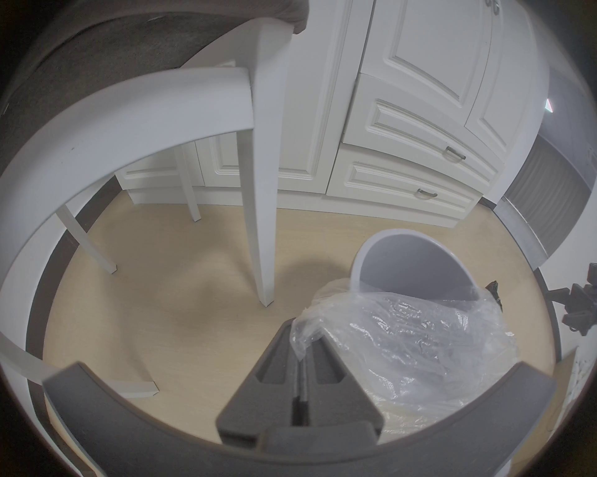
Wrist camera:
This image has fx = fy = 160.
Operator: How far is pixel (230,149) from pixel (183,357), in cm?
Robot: about 51.9 cm
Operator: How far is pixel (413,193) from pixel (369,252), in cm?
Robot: about 50.8 cm
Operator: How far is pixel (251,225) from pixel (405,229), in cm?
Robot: about 21.6 cm
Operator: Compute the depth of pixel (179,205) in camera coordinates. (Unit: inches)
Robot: about 20.6 in
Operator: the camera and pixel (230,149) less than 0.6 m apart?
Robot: yep
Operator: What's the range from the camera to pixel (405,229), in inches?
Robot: about 8.5 in
